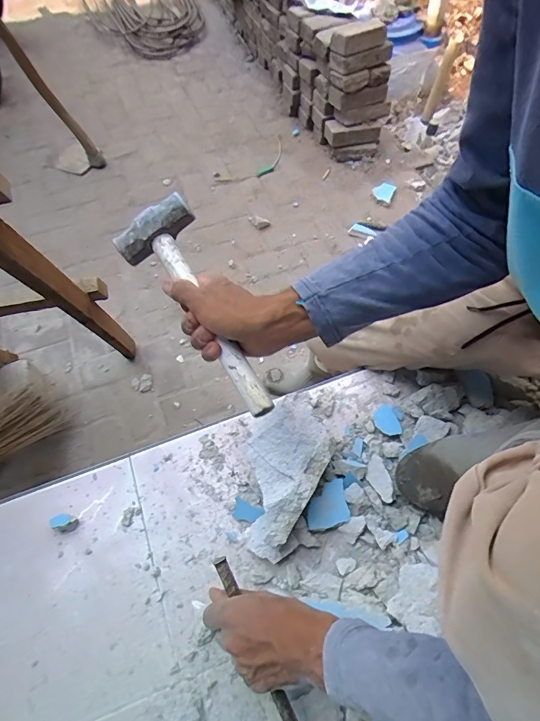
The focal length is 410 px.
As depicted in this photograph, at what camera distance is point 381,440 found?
2.090 ft

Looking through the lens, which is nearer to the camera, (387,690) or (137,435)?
(387,690)

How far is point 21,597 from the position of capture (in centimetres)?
57.3

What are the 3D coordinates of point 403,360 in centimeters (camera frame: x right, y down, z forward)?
(20.1, 0.0, 62.4)

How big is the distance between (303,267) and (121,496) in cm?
116.2

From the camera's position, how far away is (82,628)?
0.55 meters

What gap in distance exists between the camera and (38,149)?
2.21 metres

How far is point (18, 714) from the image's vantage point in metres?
0.51

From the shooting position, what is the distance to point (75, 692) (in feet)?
1.71

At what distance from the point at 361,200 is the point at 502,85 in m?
1.57

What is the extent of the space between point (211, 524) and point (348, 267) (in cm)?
41.7

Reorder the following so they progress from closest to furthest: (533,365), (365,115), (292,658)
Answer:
(292,658)
(533,365)
(365,115)

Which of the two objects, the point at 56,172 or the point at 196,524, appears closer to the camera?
the point at 196,524

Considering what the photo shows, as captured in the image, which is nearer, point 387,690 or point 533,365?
point 387,690

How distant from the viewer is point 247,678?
1.351ft

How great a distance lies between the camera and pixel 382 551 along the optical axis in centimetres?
57.4

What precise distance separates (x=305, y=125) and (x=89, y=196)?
3.497 ft

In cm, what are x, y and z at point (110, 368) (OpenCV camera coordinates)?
(-54.2, 2.8, 141.1)

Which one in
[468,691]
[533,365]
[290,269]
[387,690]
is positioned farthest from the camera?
[290,269]

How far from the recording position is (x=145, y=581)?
1.877 ft

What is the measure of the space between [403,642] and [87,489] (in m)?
0.49

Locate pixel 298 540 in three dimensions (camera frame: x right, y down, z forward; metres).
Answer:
(0.039, 0.246, 0.567)

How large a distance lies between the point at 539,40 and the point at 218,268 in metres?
1.38
